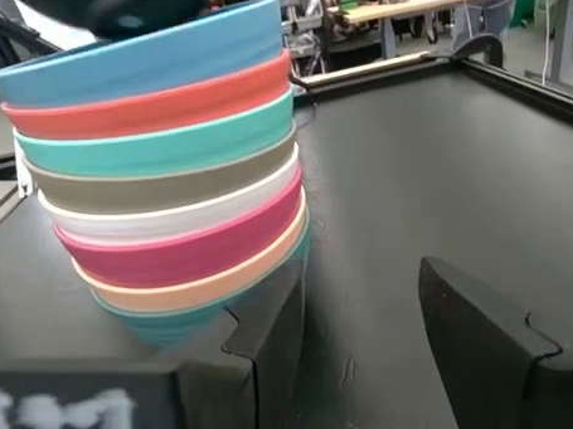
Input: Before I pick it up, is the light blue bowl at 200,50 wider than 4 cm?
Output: No.
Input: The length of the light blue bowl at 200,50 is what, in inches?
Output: 4.8 in.
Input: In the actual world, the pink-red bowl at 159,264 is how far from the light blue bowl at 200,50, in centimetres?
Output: 10.3 cm.
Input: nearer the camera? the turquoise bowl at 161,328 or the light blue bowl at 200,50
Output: The light blue bowl.
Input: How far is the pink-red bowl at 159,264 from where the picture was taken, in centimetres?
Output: 19.7 cm.
